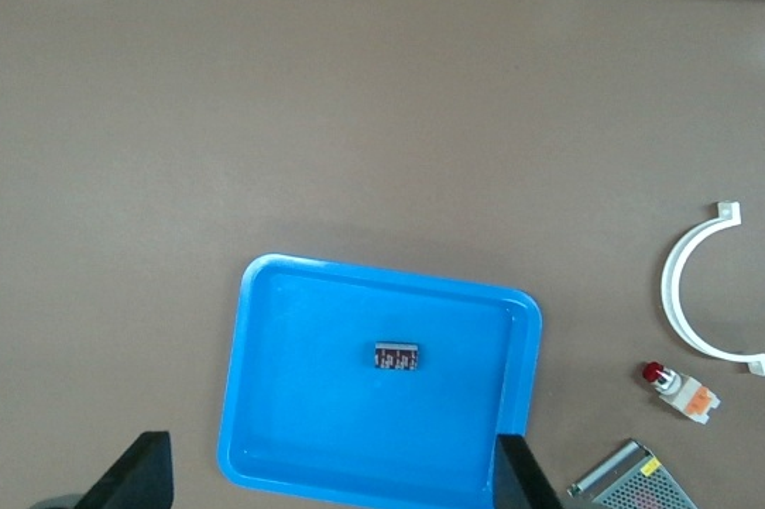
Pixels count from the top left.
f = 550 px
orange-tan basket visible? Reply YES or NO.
NO.
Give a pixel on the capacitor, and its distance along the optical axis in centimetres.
395,357, 60.8 cm
